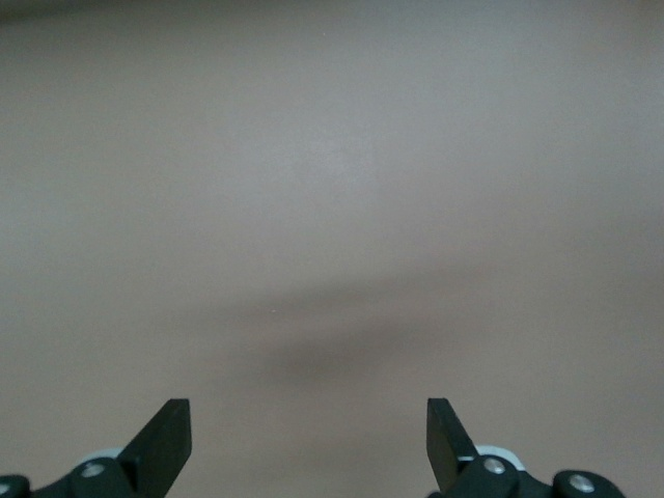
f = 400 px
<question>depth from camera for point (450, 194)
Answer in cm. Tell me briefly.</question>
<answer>Depth: 53.7 centimetres.</answer>
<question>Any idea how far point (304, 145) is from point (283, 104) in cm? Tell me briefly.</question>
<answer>Around 5.9 centimetres, point to point.</answer>
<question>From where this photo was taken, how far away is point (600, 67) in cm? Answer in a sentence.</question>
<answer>It's about 52.2 centimetres away.</answer>
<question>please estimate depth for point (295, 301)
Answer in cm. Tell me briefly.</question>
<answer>Somewhere near 54.9 centimetres.</answer>
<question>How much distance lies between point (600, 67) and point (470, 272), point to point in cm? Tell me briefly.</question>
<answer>Somewhere around 31.5 centimetres.</answer>
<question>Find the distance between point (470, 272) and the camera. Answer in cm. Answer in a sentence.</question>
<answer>The depth is 54.9 centimetres.</answer>
